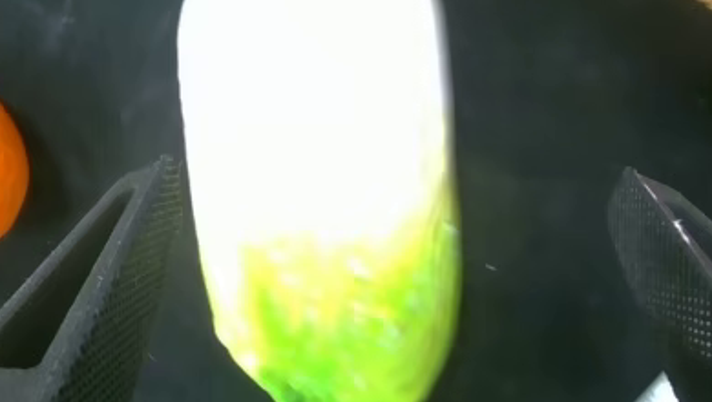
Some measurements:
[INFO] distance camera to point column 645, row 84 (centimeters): 20.4
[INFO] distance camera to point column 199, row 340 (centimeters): 24.6
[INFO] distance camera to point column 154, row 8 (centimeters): 21.3
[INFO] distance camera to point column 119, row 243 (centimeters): 9.7
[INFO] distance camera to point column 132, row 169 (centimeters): 22.9
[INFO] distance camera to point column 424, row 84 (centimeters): 16.3
